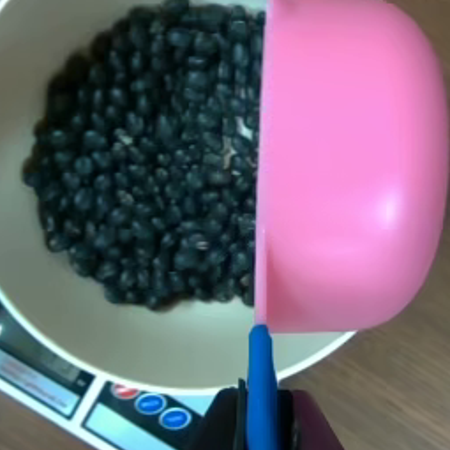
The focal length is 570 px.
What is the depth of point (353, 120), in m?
0.106
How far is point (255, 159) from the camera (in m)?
0.250
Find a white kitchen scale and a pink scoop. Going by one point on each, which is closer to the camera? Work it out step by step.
White kitchen scale: pixel (135, 422), depth ≈ 28.7 cm
Pink scoop: pixel (353, 149), depth ≈ 10.5 cm
Depths: 10.5 < 28.7
Answer: pink scoop
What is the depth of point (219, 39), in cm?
24.5
